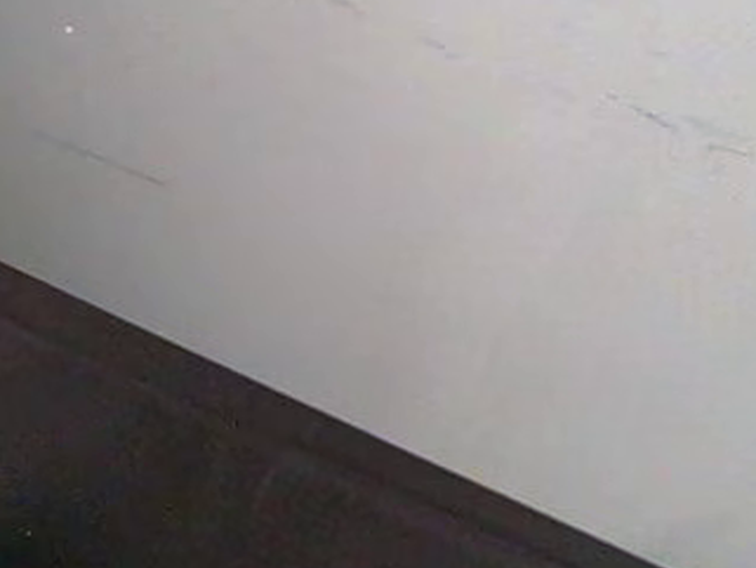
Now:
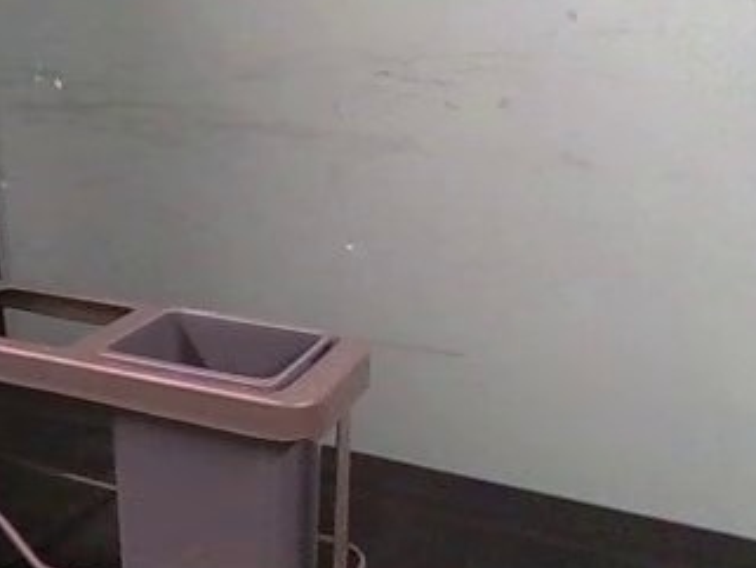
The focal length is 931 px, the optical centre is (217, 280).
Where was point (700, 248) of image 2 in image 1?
[433, 130]
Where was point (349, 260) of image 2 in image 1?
[65, 44]
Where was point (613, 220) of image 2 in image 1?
[356, 75]
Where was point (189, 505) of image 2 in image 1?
out of view
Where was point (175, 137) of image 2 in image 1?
out of view
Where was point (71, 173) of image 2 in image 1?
out of view
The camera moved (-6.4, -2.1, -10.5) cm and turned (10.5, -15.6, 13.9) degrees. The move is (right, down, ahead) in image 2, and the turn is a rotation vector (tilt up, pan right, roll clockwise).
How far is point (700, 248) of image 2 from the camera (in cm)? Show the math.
Match in image 1: (433, 130)
Lens distortion: small
With the camera's turn undone = (433, 130) rotated by (-10.5, 15.6, -13.9) degrees = (690, 211)
Parallax in y = 211 - 248 = -37 px
Pixels from centre = 211 - 280 = -69 px
Depth = (focal length · move down - pixels from centre · move ahead) / parallax = (931 · (-2.1) - (-69) · (-10.5)) / (-37) = (-1955.1 - 724.5) / (-37) = -2679.6 / (-37) = 72.4 cm
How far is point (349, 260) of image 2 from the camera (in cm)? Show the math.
Match in image 1: (65, 44)
Lens distortion: small
With the camera's turn undone = (65, 44) rotated by (-10.5, 15.6, -13.9) degrees = (289, 232)
Parallax in x = 289 - 349 = -60 px
Pixels from centre = 289 - 217 = 72 px
Depth = (focal length · move right - pixels from centre · move ahead) / parallax = (931 · (-6.4) - 72 · (-10.5)) / (-60) = (-5958.4 - (-756)) / (-60) = -5202.4 / (-60) = 86.7 cm
